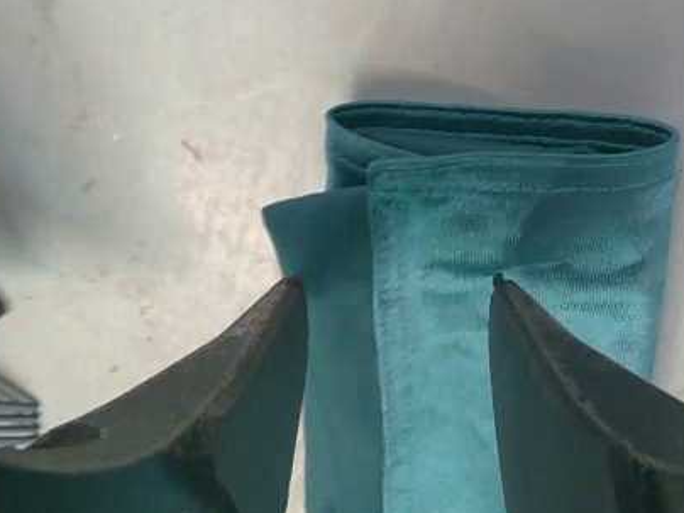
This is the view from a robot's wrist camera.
The camera sees the spot at pixel (244, 70) at a depth of 18.4 cm.
Measured from the camera, the spot at pixel (109, 68) sits behind the spot at pixel (488, 242) by 3.9 cm.
The direct distance between the spot at pixel (391, 61) and the spot at pixel (185, 380) works out to 10.1 cm.
The z-distance from the camera to the spot at pixel (391, 61) is 17.0 cm.
From the lens, the spot at pixel (185, 380) is about 9.6 cm away.
Of the pair the spot at pixel (92, 329) and the spot at pixel (315, 178), the one farther out is the spot at pixel (92, 329).
